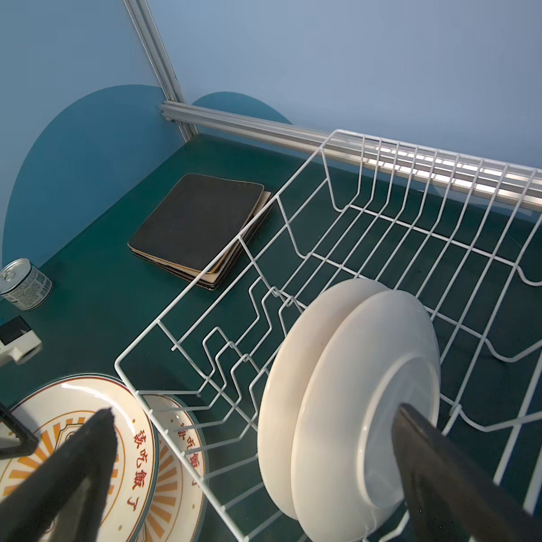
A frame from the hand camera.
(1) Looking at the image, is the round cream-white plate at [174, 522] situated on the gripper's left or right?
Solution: left
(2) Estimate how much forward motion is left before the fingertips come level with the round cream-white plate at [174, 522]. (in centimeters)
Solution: 9.8 centimeters
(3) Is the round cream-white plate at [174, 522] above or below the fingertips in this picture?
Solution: below
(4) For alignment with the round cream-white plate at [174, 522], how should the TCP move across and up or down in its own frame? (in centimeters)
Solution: left: 7.3 centimeters, down: 28.9 centimeters
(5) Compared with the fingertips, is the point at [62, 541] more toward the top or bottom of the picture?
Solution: bottom
